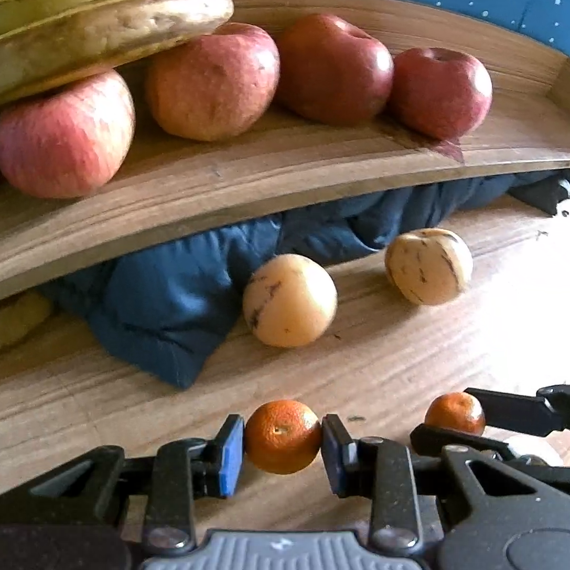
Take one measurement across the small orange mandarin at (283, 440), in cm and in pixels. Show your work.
True size ≈ 2.8 cm
Opposite edges: (283, 399), (283, 474)
Apparent size = 474 - 399 = 75 px
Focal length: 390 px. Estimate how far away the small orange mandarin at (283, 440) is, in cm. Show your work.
Distance from the camera = focal length · true size / apparent size = 390 · 2.8 / 75 = 14.6 cm
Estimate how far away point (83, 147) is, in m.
0.122
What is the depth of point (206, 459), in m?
0.103
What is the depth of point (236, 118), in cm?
15.8
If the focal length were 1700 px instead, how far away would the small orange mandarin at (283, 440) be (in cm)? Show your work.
Distance from the camera = focal length · true size / apparent size = 1700 · 2.8 / 75 = 63.5 cm
